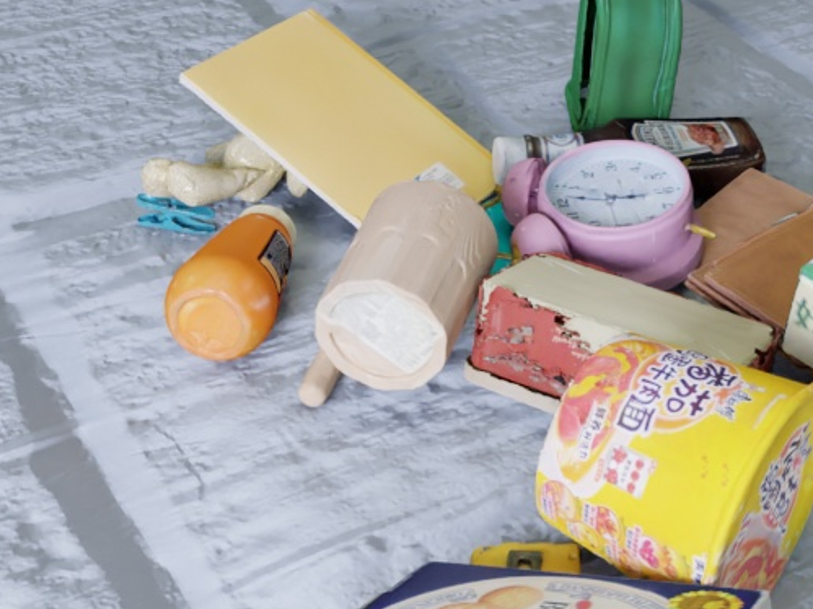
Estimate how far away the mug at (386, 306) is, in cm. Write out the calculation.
Endpoints: (430, 181), (318, 406)
Real size ≈ 14.9 cm
Size in the image = √((430 - 318)² + (406 - 181)²) = 251 px
Focal length ≈ 1490 px
Depth = focal length × real size / size in the image = 1490 × 14.9 / 251 = 88.5 cm
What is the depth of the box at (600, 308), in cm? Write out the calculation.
Endpoints: (490, 276), (764, 366)
Real size ≈ 16.8 cm
Size in the image = √((764 - 490)² + (366 - 276)²) = 288 px
Depth = focal length × real size / size in the image = 1490 × 16.8 / 288 = 86.9 cm
